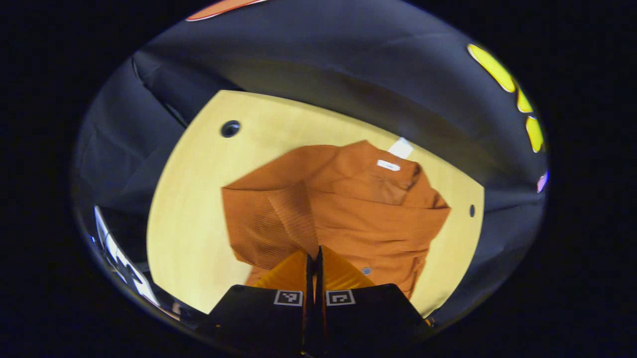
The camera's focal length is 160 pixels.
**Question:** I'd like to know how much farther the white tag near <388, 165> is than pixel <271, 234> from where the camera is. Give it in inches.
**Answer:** 2.2

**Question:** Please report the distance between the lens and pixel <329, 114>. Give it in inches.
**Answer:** 13.6

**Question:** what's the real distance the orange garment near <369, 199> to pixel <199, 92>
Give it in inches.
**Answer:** 21.6

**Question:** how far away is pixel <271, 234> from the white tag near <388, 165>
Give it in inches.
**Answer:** 11.5

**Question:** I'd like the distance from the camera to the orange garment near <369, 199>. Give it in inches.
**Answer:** 12.2

